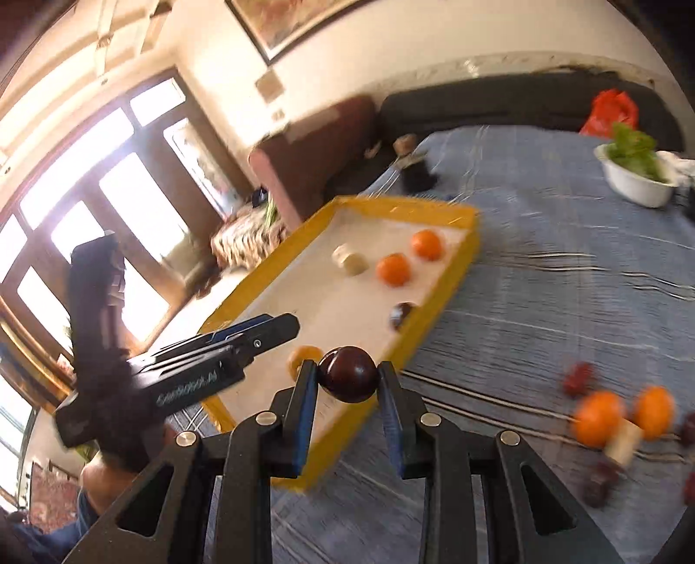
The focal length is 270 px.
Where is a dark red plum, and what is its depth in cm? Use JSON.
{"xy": [348, 373], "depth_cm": 10.9}
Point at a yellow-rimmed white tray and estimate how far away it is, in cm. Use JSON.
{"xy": [452, 278], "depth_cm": 22.4}
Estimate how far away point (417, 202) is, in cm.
30.1
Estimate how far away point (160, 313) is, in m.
2.47
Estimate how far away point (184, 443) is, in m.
0.06
